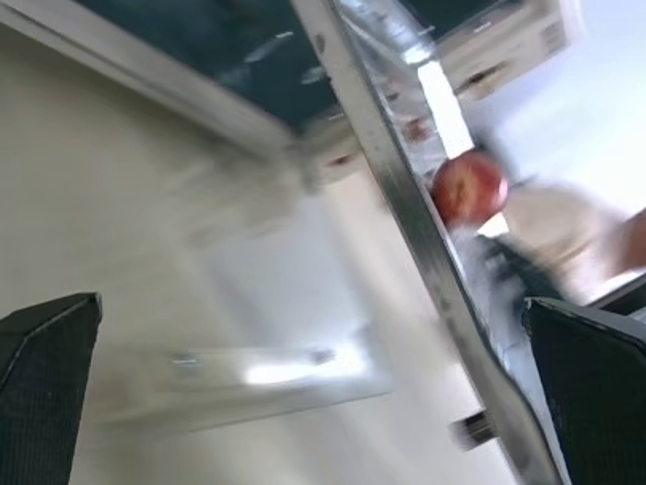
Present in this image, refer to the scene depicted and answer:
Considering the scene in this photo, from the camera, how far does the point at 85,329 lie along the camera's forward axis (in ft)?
0.309

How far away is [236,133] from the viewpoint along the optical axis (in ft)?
1.156

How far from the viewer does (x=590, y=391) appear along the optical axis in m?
0.086

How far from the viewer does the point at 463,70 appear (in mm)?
384

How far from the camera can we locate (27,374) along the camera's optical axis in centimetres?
7.0

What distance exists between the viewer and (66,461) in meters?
0.082

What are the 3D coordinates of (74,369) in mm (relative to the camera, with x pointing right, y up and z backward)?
(-36, -19, -88)

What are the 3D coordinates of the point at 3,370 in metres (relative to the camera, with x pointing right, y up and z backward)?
(-0.035, -0.014, -0.065)

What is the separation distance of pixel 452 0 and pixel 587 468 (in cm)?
32.3

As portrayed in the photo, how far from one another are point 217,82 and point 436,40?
132mm

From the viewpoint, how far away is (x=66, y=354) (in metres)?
0.085

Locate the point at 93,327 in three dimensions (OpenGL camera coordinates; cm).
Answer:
(-3.7, -1.4, -9.9)

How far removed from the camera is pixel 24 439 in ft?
0.223

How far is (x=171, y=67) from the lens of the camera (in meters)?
0.300
